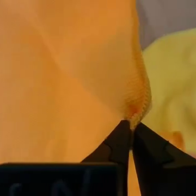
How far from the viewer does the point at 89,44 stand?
0.723 feet

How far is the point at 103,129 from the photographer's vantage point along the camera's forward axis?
0.232m

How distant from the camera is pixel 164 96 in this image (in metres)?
0.231

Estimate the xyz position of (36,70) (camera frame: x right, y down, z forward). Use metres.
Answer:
(-0.081, -0.037, 0.247)

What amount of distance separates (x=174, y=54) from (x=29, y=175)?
0.728 feet

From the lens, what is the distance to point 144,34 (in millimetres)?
255

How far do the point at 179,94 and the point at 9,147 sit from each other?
238 millimetres

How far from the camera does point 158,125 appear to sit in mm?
233

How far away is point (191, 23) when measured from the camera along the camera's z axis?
25.7 centimetres

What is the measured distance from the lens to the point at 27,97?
250 mm

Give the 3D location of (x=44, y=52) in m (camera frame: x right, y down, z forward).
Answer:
(-0.070, -0.060, 0.243)

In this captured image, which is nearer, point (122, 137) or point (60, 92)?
point (122, 137)

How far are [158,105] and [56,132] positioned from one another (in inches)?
5.65

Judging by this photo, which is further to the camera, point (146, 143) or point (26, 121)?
point (26, 121)

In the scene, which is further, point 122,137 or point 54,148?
point 54,148

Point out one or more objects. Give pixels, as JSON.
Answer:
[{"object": "orange towel", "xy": [133, 108]}]

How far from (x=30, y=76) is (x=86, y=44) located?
0.296 feet

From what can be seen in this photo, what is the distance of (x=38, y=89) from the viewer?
0.814ft
